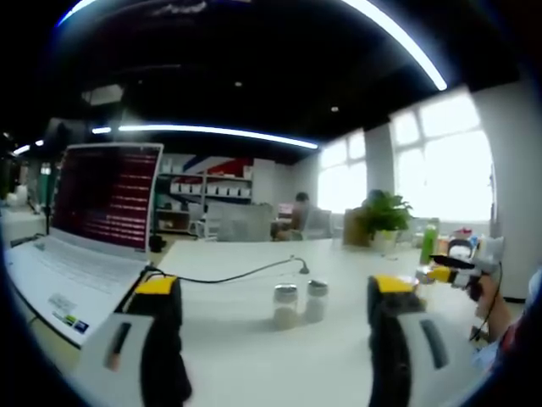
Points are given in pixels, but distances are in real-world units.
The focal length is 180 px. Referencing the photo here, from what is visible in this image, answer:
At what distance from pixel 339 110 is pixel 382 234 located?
9.764ft

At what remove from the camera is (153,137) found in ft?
12.521

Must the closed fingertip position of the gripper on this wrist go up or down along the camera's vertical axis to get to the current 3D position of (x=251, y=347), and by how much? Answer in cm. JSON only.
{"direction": "down", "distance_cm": 19.6}

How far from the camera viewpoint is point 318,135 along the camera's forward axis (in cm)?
416.5

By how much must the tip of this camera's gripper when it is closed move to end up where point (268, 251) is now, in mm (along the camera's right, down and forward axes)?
(-35, 227, 838)

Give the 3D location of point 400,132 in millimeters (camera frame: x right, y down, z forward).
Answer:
(2026, -1110, 2175)

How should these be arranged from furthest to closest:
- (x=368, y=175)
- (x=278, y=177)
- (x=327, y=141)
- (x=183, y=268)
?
(x=278, y=177) > (x=327, y=141) > (x=368, y=175) > (x=183, y=268)

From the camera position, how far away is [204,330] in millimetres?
249

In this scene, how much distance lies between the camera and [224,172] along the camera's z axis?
5.009 meters

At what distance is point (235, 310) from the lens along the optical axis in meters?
0.340

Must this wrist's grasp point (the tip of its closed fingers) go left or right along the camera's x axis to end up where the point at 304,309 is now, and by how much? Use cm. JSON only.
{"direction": "right", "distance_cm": 7.1}

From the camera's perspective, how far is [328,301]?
399 millimetres

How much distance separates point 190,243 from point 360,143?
3.358 m

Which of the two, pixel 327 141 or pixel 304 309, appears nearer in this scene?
pixel 304 309

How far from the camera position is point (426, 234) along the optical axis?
596mm

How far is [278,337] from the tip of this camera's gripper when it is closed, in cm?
24.0

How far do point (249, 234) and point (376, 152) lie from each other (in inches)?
101.84

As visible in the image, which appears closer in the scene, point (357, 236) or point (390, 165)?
point (357, 236)

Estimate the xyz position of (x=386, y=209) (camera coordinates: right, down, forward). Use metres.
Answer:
(0.686, 0.052, 0.941)

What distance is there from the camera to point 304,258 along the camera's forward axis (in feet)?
2.747

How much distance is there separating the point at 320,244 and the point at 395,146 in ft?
7.584

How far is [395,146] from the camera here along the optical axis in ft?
7.595

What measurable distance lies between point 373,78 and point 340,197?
8.149 feet

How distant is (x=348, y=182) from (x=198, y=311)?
11.715 feet

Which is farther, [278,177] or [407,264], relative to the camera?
[278,177]

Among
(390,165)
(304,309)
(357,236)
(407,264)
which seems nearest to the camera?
(304,309)

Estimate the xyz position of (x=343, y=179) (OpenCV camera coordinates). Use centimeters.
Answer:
(144.1, -47.1, 355.7)
